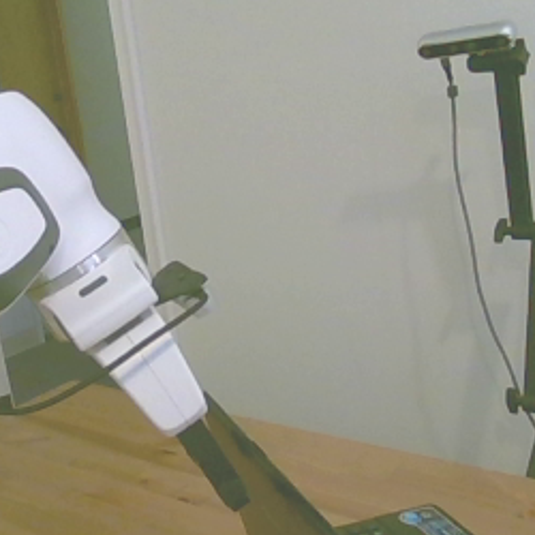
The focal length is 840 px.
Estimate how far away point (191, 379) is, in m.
0.559
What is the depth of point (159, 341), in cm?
55.5
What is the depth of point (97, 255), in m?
0.589
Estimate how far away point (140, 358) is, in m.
0.552
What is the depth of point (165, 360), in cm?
55.5
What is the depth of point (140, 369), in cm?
55.2
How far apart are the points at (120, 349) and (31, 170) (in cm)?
13.5
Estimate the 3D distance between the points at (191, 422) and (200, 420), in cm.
0.7
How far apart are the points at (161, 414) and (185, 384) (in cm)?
2.5
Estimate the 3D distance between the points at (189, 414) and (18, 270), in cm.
14.7
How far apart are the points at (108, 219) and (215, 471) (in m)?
0.201
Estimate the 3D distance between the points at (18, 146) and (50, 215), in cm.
5.3
